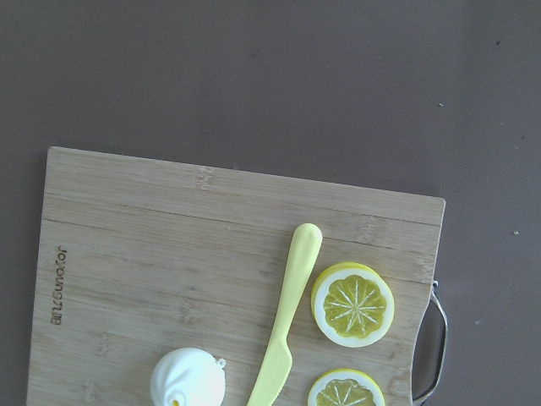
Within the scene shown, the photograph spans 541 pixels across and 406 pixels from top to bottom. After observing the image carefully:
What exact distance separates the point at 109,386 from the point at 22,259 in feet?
0.471

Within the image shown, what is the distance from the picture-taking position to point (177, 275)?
0.328 meters

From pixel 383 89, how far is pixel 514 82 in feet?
0.313

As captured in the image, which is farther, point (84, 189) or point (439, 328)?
point (84, 189)

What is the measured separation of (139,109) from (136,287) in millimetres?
154

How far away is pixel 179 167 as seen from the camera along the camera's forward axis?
32.3cm

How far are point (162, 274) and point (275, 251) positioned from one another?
0.099 m

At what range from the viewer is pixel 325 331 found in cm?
29.3

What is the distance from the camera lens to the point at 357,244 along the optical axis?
301mm

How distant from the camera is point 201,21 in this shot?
0.330 metres

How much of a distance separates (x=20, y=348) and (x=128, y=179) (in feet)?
0.663

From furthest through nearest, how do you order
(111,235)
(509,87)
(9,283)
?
(9,283) → (111,235) → (509,87)

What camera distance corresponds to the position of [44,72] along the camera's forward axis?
35.4cm

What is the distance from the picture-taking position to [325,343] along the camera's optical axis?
309 millimetres

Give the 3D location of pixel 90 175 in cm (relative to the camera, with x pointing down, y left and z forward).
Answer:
(-2.3, 15.6, 33.7)

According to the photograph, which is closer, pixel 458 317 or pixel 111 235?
pixel 458 317

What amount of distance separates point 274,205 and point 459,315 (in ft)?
0.554

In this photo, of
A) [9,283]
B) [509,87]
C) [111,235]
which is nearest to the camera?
[509,87]

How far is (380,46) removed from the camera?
12.07 inches

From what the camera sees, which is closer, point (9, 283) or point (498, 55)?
point (498, 55)

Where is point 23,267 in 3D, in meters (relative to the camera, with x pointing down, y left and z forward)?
(0.062, 0.233, 0.367)

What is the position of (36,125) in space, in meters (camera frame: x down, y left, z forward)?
(-0.070, 0.215, 0.358)

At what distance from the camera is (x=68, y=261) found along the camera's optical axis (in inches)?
13.54
